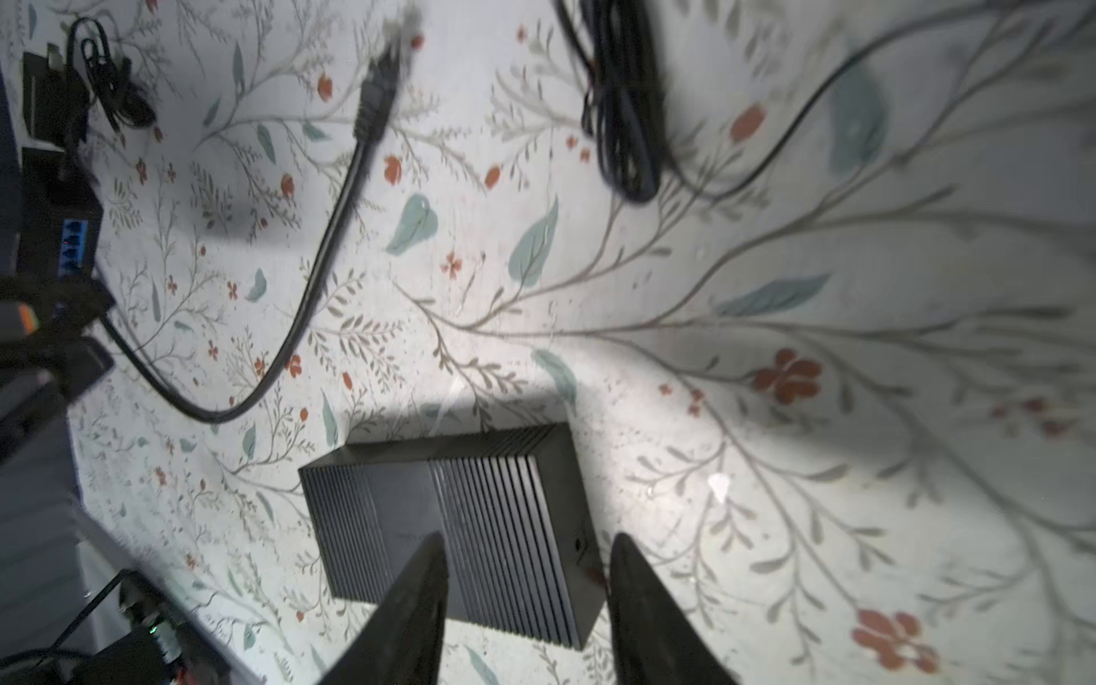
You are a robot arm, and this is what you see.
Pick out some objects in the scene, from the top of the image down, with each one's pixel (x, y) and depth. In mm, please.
coiled black cable: [378, 90], 163 mm
coiled black cable: [121, 101], 254 mm
coiled black cable: [623, 112], 111 mm
black ribbed metal box: [510, 509], 134 mm

